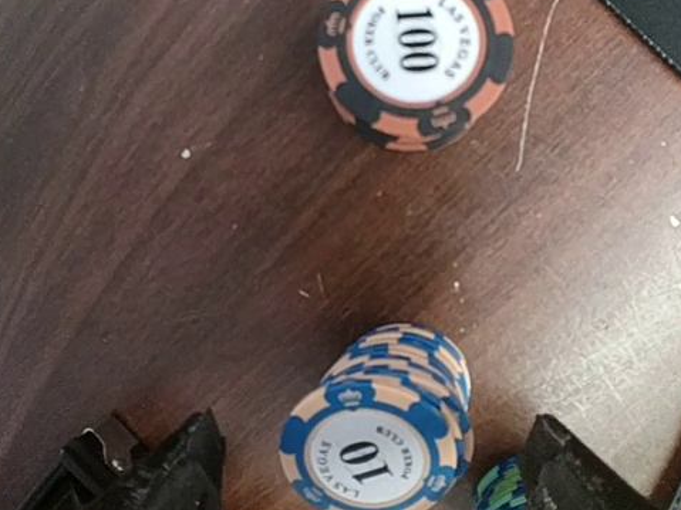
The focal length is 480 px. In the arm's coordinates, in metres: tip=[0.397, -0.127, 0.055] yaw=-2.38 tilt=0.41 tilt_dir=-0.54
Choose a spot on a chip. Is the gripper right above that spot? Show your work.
Chip: pixel (415, 29)
Where the gripper would land: (372, 440)
Offset right in the image ≈ 0.009 m
Offset up in the image ≈ 0.086 m
Image right, in the arm's axes = (cos(yaw), sin(yaw)) = (cos(-2.38), sin(-2.38)) = (-0.724, -0.690)
Image up, in the arm's axes = (-sin(yaw), cos(yaw)) = (0.690, -0.724)
Move = offset right × image right + offset up × image up = 0.009 × (-0.724, -0.690) + 0.086 × (0.690, -0.724) = (0.053, -0.068) m
Goal = tip + move = (0.397, -0.127) + (0.053, -0.068) = (0.450, -0.195) m
Distance to move = √(0.053² + (-0.068)²) = 0.086 m
Lined up (within 0.02 m)? 0.086 ≥ 0.02, so no
